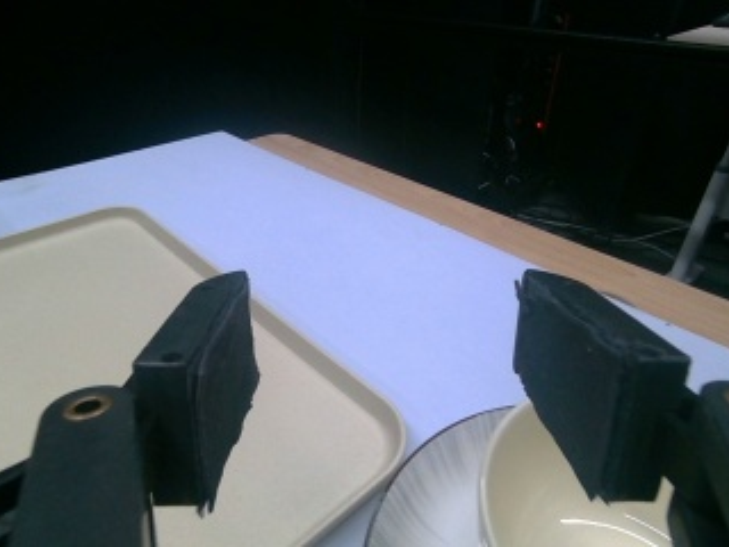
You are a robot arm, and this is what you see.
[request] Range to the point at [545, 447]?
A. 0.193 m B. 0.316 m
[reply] A
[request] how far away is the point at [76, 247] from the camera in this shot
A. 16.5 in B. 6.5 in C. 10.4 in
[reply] A
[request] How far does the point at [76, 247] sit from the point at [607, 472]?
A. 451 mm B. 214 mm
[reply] A
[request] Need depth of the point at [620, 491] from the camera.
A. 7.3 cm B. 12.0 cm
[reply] A
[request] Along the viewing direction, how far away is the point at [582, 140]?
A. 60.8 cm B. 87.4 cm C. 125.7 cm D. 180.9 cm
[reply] D
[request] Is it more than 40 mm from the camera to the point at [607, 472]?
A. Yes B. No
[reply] A
